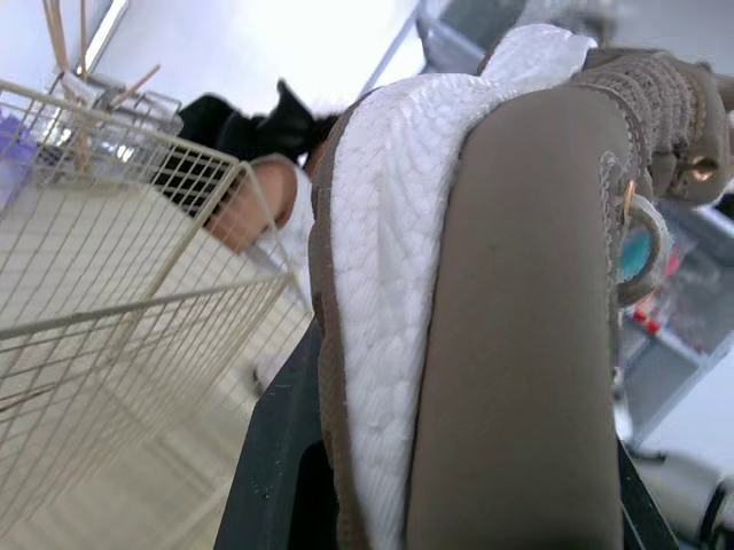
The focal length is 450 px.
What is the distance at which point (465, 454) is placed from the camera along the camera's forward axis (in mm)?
54

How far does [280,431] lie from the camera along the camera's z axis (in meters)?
0.065

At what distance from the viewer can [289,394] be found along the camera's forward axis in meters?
0.067

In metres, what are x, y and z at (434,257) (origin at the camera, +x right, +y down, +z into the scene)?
(0.009, -0.003, 0.060)

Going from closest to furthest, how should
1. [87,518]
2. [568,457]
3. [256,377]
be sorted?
[568,457], [87,518], [256,377]

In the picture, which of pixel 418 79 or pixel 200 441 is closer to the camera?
pixel 418 79

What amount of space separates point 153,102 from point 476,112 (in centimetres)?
68.5

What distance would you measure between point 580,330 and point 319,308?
1.33 inches

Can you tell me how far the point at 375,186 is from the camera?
0.199ft

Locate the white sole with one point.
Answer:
[390, 288]

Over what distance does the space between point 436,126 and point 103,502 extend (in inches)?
13.59

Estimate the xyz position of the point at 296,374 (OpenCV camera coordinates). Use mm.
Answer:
(-11, 15, 69)

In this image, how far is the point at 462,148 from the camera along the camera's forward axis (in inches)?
2.55

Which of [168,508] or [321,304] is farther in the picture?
[168,508]

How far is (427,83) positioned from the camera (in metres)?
0.067

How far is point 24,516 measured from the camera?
0.264 m

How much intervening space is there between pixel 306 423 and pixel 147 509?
1.055ft

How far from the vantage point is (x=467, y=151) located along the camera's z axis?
0.208 ft
